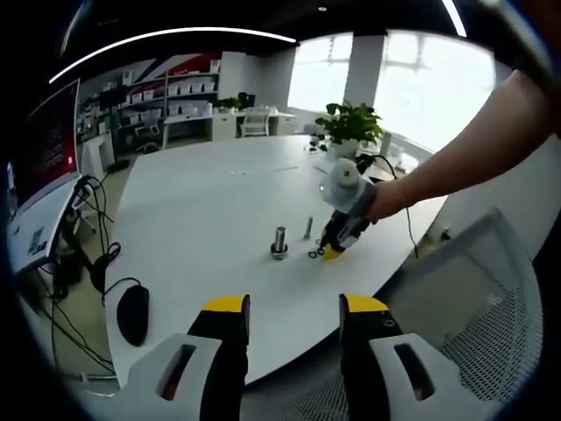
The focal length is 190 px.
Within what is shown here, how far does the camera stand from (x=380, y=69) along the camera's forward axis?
233.8 cm

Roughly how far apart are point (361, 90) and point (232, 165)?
3424mm

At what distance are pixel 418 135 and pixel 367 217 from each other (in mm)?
3073

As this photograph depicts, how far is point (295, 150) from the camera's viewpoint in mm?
1056

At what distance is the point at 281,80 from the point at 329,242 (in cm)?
587.0

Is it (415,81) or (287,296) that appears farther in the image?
(415,81)

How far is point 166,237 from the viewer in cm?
36.8

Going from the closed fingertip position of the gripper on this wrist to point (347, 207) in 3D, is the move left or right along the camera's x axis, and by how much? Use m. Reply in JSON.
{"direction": "right", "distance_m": 0.093}

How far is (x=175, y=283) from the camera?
280 millimetres

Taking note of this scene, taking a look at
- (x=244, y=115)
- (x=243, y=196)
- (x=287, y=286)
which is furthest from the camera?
(x=244, y=115)

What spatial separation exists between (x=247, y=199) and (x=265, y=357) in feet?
1.412

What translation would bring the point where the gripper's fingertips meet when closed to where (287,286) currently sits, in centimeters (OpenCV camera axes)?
(-0.1, 8.6, 20.0)

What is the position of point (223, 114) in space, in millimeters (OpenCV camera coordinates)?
(-1194, -1752, 2842)

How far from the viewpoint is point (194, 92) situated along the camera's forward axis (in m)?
4.273

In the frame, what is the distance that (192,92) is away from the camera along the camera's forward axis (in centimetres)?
424.2

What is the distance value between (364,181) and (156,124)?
576.9 centimetres

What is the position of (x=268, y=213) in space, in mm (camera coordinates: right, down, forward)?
(-57, 3, 503)

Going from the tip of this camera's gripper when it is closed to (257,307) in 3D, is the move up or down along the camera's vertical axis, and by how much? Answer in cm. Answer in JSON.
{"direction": "down", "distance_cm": 10.9}

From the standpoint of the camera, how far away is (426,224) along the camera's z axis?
22.73 inches

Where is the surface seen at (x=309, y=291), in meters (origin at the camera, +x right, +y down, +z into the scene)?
(0.037, 0.146, 0.319)

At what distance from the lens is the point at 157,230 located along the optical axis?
379 mm

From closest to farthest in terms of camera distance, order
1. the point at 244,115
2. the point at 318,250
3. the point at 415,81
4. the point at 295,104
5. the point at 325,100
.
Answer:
the point at 318,250, the point at 415,81, the point at 244,115, the point at 325,100, the point at 295,104

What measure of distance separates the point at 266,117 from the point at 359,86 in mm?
1972

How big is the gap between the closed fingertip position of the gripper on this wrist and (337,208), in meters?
0.194

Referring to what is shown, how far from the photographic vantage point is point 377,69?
94.04 inches

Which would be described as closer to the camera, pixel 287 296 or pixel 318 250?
pixel 287 296

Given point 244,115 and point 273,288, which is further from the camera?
point 244,115
